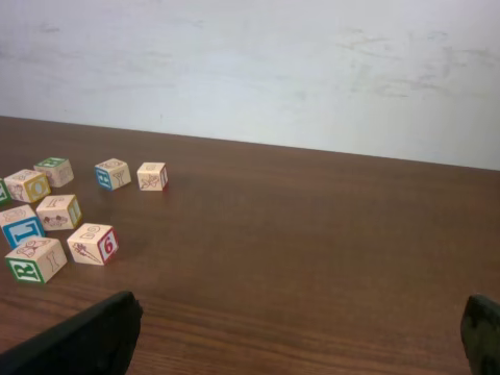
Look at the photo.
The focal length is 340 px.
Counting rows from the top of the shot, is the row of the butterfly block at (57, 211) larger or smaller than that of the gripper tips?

smaller

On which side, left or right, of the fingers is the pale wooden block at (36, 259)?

left

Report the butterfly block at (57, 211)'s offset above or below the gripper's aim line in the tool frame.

down by 10.8 centimetres

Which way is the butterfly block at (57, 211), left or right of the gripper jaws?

left

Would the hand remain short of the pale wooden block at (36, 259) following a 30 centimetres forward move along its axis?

no

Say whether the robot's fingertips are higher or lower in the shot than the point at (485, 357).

higher

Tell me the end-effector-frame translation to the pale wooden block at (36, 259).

left by 23.7 centimetres, down by 11.4 centimetres, forward by 17.2 centimetres

